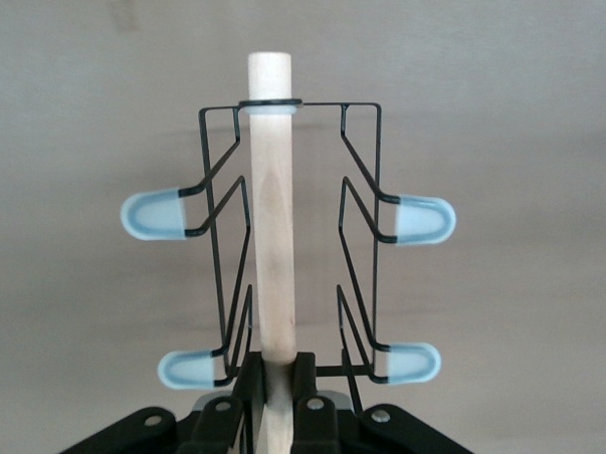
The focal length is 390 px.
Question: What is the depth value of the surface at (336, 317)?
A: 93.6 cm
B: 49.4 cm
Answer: B

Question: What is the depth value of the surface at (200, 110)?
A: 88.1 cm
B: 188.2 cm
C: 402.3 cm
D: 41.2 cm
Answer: D

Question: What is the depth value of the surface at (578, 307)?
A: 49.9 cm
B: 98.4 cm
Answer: A

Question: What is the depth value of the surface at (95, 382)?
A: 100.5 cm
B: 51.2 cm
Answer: B

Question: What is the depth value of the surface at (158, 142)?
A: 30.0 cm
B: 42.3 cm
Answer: B

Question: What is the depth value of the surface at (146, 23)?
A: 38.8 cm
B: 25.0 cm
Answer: A

